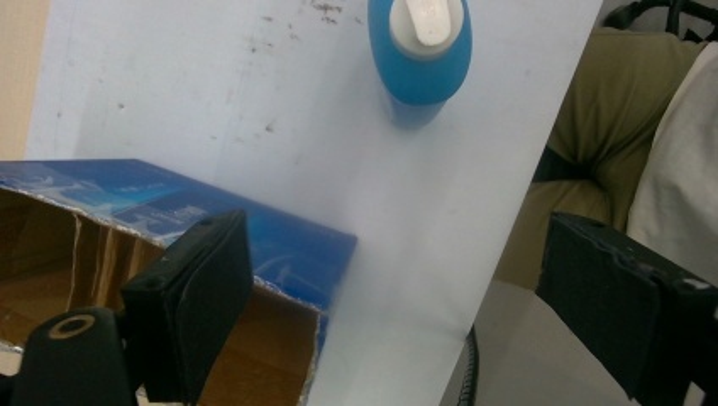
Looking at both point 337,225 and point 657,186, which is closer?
point 337,225

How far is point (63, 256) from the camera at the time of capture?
329mm

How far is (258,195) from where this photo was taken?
0.373m

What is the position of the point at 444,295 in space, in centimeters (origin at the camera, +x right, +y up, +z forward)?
(8.6, -9.3, 37.2)

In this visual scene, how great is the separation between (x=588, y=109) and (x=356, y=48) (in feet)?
1.060

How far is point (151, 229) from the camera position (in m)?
0.219

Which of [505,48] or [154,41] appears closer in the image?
[505,48]

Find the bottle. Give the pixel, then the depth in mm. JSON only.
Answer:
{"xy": [420, 54], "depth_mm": 165}

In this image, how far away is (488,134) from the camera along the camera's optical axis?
34.9cm

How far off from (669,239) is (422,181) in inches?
11.47

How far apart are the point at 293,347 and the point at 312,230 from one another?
4.05 inches

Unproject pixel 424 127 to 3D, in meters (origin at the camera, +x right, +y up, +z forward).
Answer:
(0.062, 0.073, 0.353)

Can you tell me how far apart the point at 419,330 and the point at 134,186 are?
293mm

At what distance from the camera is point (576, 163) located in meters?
0.528

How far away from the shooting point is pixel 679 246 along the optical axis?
15.51 inches

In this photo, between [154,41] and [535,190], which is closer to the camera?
[154,41]

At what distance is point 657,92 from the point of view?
0.429 metres

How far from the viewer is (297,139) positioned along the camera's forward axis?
1.190 ft
